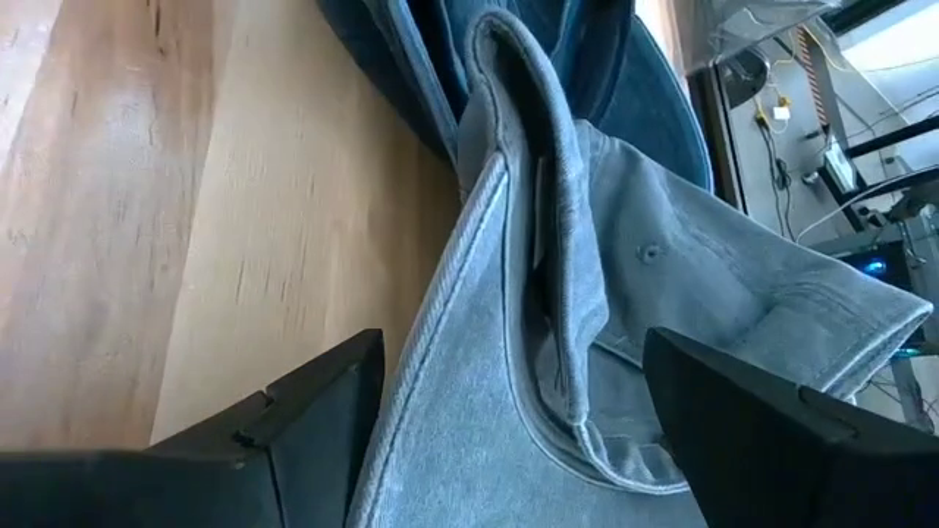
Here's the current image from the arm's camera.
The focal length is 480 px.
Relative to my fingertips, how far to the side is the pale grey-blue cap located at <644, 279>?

right by 57 millimetres

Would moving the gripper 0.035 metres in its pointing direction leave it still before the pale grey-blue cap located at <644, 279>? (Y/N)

Y

